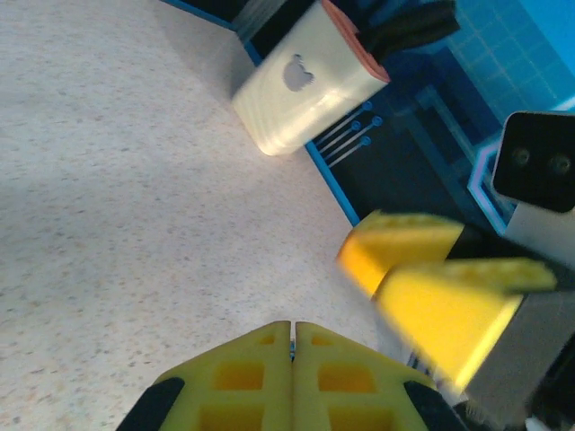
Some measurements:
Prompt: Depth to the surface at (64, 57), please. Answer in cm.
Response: 35.6cm

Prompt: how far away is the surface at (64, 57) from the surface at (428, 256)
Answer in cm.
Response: 39.8cm

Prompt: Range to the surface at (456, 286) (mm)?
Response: 106mm

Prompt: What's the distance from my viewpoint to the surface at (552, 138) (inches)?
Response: 5.7in

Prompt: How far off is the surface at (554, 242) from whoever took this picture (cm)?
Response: 15.2cm

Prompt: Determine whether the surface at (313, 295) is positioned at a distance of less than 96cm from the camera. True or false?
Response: True

